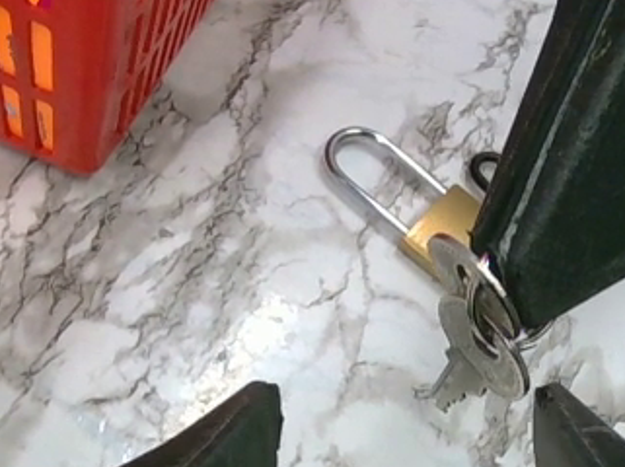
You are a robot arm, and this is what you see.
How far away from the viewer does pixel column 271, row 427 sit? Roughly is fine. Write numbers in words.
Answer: Fifteen centimetres
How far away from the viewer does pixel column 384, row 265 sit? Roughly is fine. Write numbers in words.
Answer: Forty-two centimetres
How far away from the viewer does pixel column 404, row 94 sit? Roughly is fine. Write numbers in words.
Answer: Forty-nine centimetres
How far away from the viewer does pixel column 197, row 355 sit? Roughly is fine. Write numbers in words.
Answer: Thirty-six centimetres
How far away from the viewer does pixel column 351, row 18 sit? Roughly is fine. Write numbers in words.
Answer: Fifty-one centimetres
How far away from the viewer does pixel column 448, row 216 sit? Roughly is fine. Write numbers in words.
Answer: Forty-three centimetres
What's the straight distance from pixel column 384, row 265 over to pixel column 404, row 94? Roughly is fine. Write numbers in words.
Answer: Thirteen centimetres
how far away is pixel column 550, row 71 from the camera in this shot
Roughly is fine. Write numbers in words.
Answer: Eleven centimetres
